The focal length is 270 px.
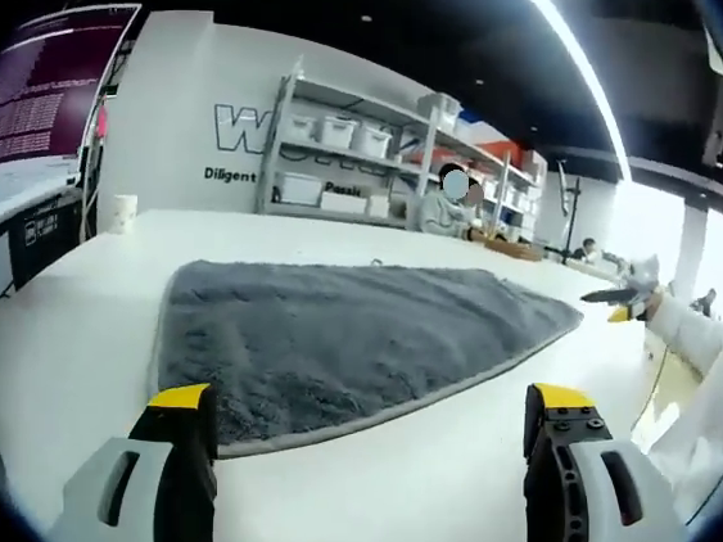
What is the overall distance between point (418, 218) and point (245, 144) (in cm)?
180.6

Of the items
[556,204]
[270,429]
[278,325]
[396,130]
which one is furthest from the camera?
[556,204]

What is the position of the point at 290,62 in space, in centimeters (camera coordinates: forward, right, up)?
(217.3, -75.9, 218.5)

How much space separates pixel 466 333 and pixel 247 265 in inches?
12.68

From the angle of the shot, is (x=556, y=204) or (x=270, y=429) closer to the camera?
(x=270, y=429)

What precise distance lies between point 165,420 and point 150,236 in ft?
1.89

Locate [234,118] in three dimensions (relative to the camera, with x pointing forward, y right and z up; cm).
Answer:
(213.8, -124.4, 147.0)

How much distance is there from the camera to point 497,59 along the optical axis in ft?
6.75

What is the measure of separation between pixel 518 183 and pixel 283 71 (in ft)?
14.02

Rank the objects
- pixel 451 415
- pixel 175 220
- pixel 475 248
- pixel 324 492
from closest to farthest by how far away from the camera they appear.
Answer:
pixel 324 492 → pixel 451 415 → pixel 175 220 → pixel 475 248

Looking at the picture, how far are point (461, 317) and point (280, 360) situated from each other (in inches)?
9.72

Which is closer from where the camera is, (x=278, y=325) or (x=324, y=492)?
(x=324, y=492)

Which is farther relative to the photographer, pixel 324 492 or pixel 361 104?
pixel 361 104

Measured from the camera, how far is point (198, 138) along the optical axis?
2.02 meters

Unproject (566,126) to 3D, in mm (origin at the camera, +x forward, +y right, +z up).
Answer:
(2971, 3280, 2324)

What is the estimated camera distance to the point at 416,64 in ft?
8.35

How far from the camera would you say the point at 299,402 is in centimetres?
15.7

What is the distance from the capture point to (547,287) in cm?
69.7

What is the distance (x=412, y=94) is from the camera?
2989 mm

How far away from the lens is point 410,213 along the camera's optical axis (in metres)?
1.98

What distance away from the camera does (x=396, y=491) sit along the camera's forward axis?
0.11 m

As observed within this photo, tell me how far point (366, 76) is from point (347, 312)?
10.767ft

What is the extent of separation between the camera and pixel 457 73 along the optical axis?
8.455 ft
